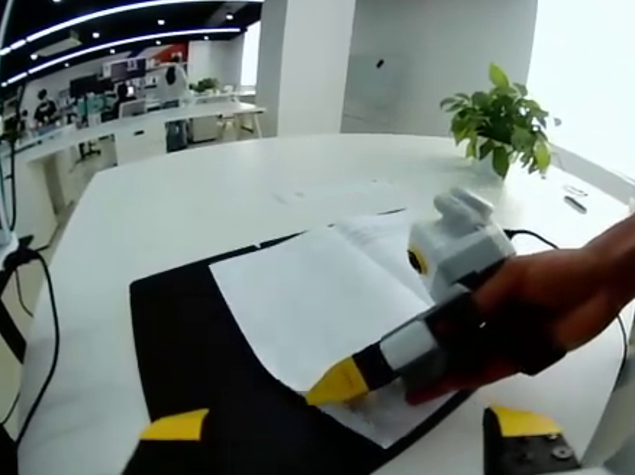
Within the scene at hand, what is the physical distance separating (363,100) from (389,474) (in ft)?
12.329

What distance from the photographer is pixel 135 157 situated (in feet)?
6.326

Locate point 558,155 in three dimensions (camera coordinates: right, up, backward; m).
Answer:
(1.843, 0.720, -1.785)

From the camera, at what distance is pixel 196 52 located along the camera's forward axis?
5.830m

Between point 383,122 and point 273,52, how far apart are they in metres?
1.461

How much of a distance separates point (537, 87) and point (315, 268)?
262.9cm

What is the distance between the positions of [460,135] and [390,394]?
0.952 m

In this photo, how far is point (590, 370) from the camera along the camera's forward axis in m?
0.222

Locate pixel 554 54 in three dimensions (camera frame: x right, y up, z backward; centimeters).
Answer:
(180.6, 158.5, -156.5)

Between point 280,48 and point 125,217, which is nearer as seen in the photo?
point 125,217

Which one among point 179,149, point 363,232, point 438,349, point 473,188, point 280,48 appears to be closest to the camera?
point 438,349

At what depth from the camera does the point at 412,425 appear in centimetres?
19.7

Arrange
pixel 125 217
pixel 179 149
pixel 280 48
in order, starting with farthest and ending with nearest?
pixel 179 149 → pixel 280 48 → pixel 125 217

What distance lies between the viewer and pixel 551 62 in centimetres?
161.9

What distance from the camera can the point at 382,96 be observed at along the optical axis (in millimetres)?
3173

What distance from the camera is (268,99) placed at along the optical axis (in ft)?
9.214

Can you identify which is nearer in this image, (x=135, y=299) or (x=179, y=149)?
(x=135, y=299)

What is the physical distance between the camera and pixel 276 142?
1036mm

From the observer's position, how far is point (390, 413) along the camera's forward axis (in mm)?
207

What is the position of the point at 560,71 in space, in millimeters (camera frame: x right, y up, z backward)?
(1842, 1428, -1586)

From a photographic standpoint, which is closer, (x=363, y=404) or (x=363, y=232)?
(x=363, y=404)

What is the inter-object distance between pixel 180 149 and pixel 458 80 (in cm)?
375.8

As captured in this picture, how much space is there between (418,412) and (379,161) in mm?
774
